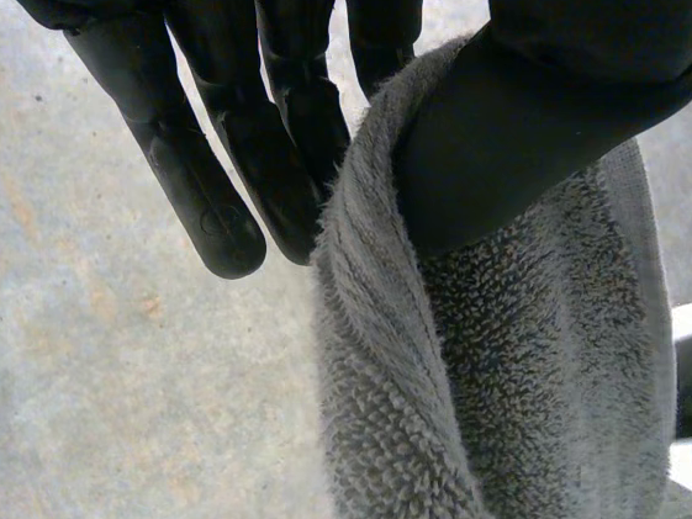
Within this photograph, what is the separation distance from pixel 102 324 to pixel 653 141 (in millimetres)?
1095

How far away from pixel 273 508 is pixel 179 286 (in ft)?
1.145

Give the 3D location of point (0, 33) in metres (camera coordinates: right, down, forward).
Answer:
(-0.486, -0.318, 0.704)

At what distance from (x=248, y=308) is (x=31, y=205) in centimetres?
32.6

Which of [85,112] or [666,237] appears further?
[666,237]

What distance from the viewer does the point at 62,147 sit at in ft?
2.296

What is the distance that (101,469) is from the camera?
64.8 centimetres

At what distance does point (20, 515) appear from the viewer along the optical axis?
61.9cm

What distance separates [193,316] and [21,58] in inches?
17.24

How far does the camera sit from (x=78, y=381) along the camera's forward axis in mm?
659

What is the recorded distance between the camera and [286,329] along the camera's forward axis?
74.2 centimetres

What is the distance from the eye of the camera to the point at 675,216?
3.250 feet

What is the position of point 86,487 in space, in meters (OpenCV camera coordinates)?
(-0.341, 0.302, 0.641)

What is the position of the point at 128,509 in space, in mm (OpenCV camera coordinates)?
(-290, 336, 648)

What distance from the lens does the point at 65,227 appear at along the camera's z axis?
2.247 feet

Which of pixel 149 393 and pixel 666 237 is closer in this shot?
pixel 149 393

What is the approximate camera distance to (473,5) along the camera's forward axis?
36.82 inches

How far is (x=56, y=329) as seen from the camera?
662mm

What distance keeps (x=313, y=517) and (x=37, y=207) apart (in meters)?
0.589

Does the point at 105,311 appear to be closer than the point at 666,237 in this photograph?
Yes

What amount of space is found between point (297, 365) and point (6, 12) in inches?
25.81
